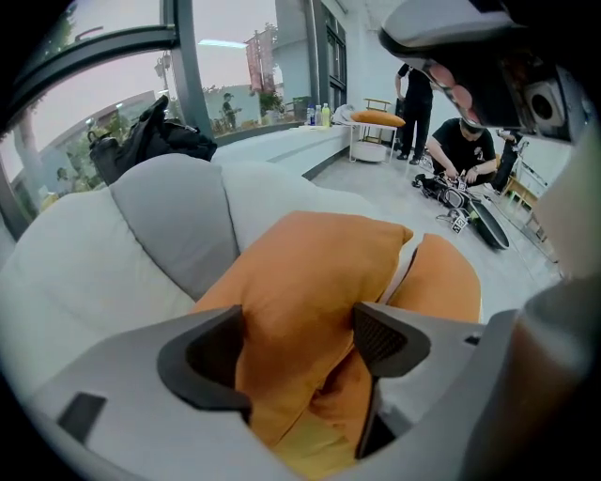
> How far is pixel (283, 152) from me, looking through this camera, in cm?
70.6 cm
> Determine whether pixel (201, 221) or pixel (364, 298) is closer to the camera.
pixel (364, 298)
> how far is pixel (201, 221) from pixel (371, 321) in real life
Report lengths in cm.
29.8 cm
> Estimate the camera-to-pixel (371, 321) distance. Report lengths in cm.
8.1 cm
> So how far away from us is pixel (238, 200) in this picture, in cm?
28.6 cm
